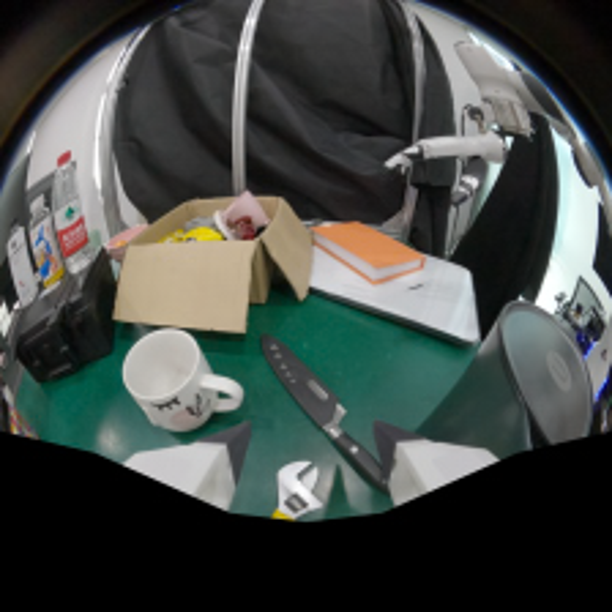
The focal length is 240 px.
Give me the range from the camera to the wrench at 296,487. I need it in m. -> Estimated at 0.174m.
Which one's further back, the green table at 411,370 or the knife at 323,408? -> I think the green table.
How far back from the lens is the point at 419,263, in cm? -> Depth: 47.0cm.
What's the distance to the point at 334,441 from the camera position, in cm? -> Estimated at 21.8cm.
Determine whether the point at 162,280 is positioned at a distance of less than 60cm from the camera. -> Yes.
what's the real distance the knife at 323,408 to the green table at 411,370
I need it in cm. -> It's about 13.9cm.
